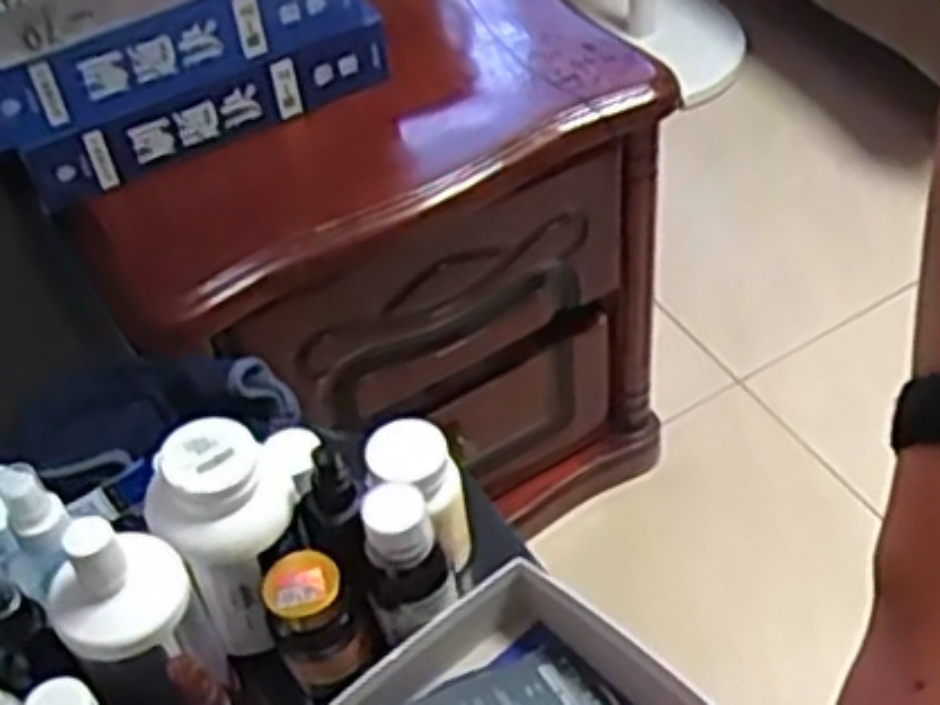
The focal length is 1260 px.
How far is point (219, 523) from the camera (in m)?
0.648
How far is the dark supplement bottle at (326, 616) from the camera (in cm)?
66.7
